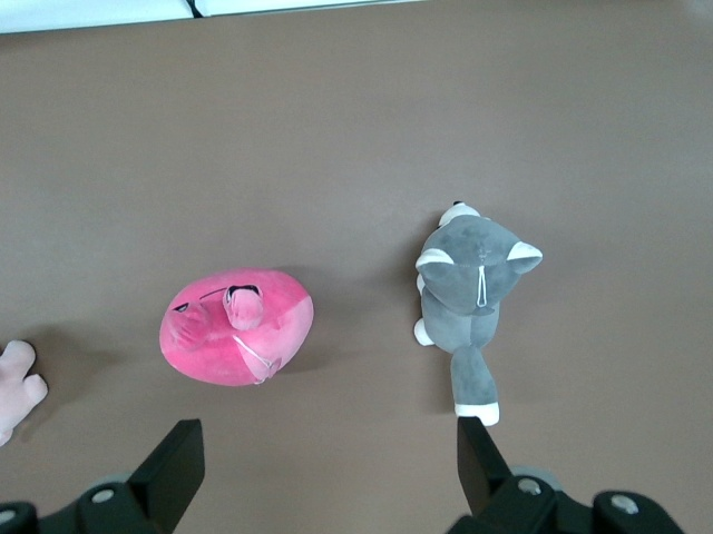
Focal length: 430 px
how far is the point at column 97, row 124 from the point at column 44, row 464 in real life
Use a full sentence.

The actual distance between the point at column 44, row 464 and the point at column 97, row 124 is close to 50.4cm.

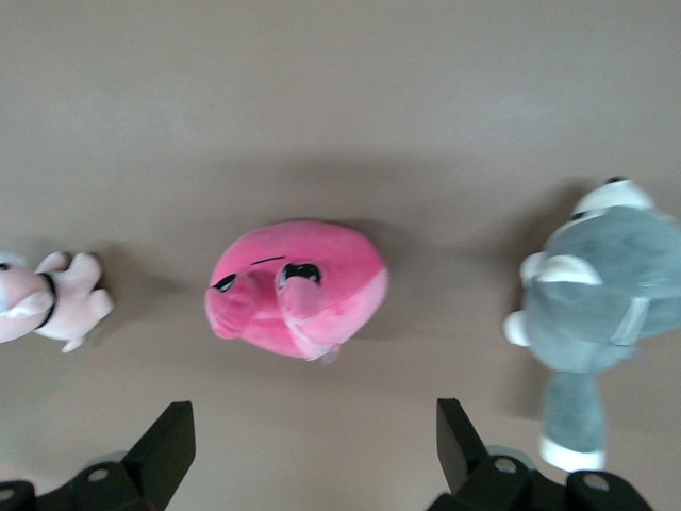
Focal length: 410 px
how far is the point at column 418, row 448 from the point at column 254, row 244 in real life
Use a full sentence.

The actual distance between the point at column 254, row 244 and the point at column 418, row 448 is close to 36.4cm.

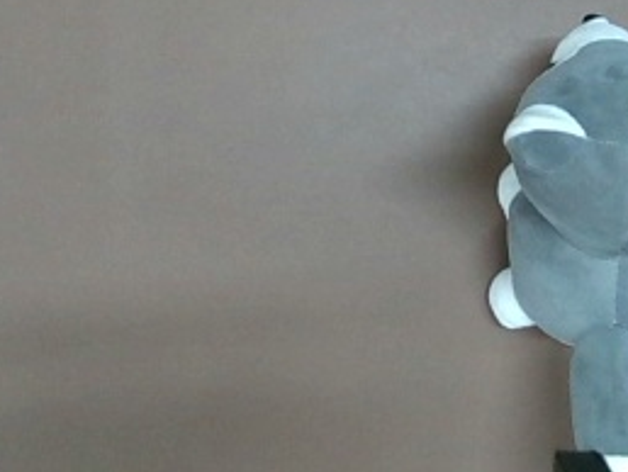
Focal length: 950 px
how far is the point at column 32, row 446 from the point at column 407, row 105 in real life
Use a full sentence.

The actual distance between the point at column 407, row 105 and the point at column 32, row 446 is close to 33.6cm.

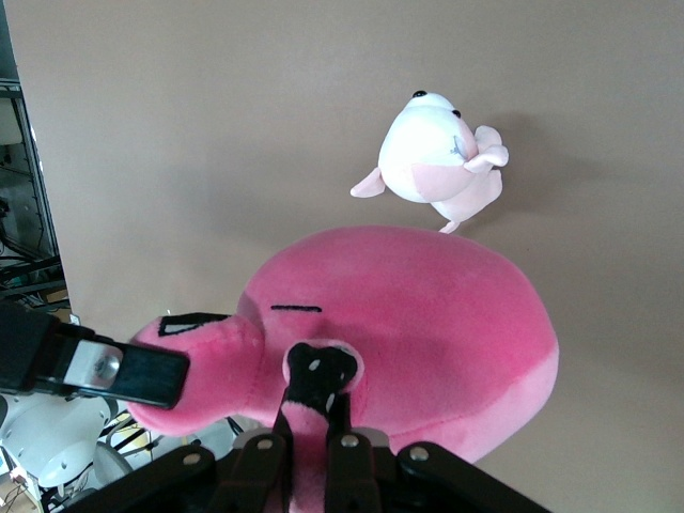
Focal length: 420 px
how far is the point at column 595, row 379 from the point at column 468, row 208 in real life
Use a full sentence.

The actual distance between the point at column 468, row 208 and the point at column 595, row 379 is close to 28.1cm.

